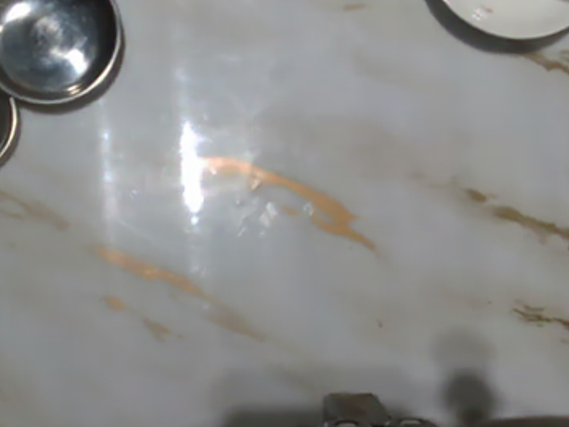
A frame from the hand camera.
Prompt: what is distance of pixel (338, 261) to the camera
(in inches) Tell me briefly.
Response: Pixel (338, 261) has a depth from the camera of 15.9 inches.

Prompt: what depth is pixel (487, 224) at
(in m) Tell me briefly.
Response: Pixel (487, 224) sits 0.415 meters from the camera.

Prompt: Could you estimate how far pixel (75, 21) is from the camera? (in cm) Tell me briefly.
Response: Seen from the camera, pixel (75, 21) lies at a depth of 39.7 centimeters.

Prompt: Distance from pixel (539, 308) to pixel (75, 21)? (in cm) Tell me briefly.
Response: As the crow flies, pixel (75, 21) to pixel (539, 308) is 29.8 centimeters.

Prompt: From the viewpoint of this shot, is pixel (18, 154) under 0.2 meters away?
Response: No

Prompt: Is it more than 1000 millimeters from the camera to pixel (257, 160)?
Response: No

